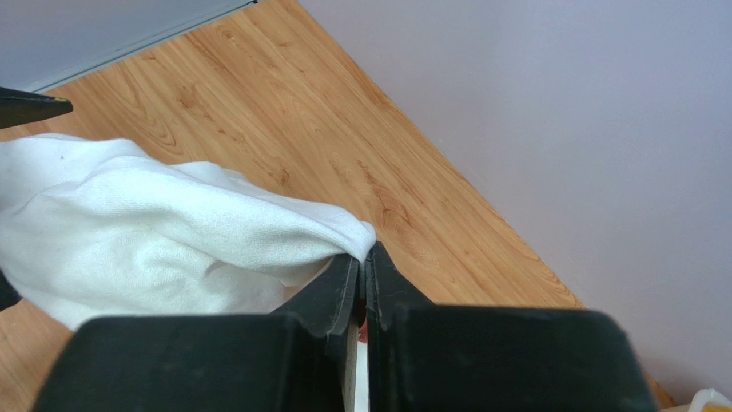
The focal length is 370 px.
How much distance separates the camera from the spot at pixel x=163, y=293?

148 millimetres.

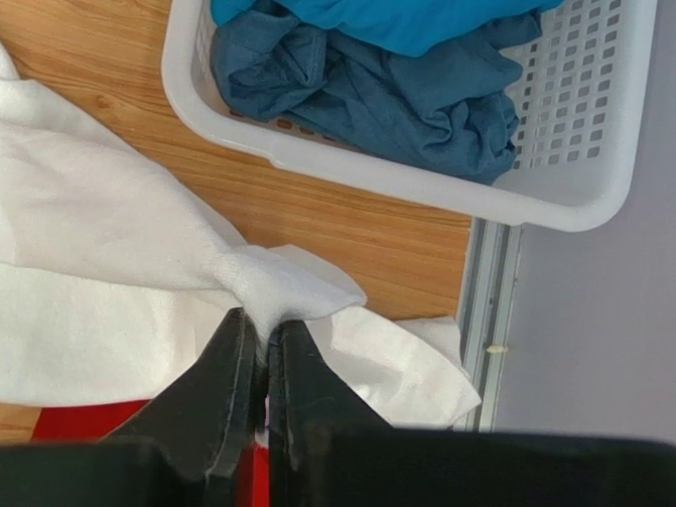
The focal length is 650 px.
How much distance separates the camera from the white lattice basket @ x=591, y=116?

404 millimetres.

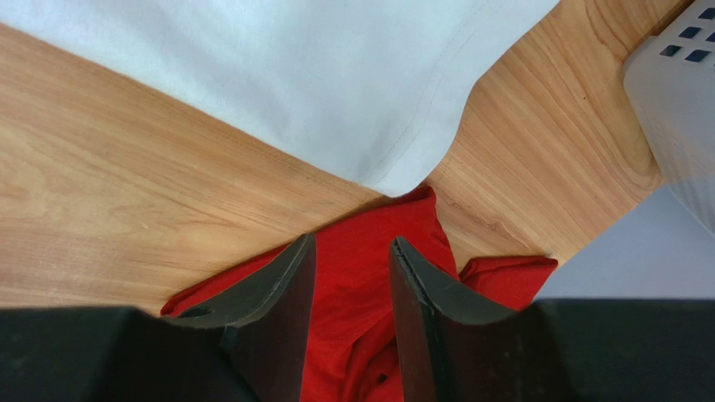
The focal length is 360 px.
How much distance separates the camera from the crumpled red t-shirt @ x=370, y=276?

237 millimetres.

